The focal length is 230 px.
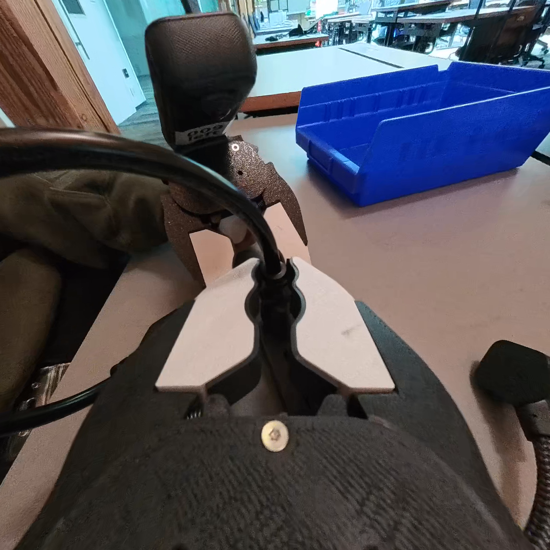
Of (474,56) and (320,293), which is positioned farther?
(474,56)

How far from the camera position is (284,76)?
80.7 centimetres

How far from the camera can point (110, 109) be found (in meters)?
3.46

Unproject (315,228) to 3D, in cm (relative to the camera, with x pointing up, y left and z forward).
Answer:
(5.8, -5.1, 28.8)

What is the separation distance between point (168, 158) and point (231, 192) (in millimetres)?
24

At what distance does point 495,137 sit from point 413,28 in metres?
3.92

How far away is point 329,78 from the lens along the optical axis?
2.300ft

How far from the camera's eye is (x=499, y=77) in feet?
1.12

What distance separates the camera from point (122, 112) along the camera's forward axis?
12.216 feet

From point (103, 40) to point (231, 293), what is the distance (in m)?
5.40

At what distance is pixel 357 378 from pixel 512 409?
6.27 inches

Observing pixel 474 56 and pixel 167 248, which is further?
pixel 474 56

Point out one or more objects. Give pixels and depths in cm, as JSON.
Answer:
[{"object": "blue bin", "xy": [431, 134], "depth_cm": 25.0}, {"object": "olive sleeve", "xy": [74, 208], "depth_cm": 24.2}]

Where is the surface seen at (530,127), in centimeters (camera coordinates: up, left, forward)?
(18.2, -31.4, 28.4)

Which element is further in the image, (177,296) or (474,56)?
(474,56)

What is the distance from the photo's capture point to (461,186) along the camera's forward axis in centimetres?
32.0

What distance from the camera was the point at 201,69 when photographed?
0.09 metres

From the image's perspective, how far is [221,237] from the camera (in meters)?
0.17
